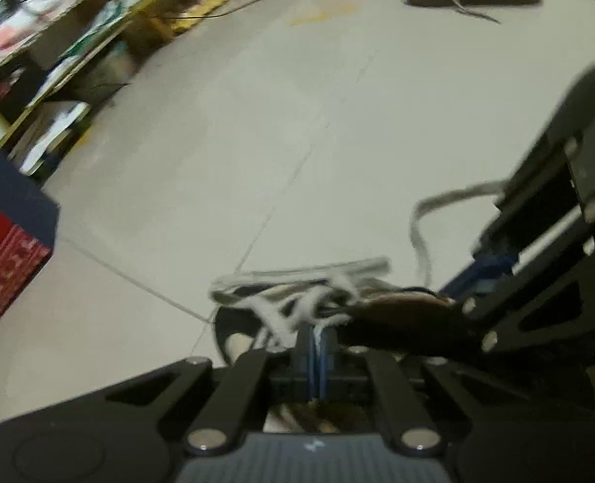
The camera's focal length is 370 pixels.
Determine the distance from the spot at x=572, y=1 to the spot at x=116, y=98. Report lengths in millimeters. 1202 millimeters.
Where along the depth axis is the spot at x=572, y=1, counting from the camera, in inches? 14.8 inches.
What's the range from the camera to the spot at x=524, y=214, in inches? 4.9 inches.
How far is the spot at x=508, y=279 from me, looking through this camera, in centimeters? 10.3 centimeters.
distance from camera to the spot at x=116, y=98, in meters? 0.991 meters.
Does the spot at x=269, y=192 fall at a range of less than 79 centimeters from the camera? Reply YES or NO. YES.
